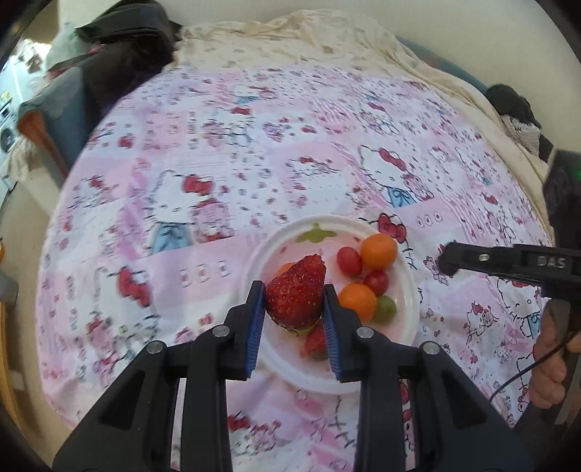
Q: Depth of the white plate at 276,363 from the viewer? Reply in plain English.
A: The white plate at 276,363 sits about 0.176 meters away.
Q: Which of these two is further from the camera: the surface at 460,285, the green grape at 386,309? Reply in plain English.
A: I think the surface at 460,285.
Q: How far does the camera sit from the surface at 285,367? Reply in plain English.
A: Approximately 0.176 meters.
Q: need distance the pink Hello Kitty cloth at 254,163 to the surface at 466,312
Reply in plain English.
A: Roughly 0.368 meters.
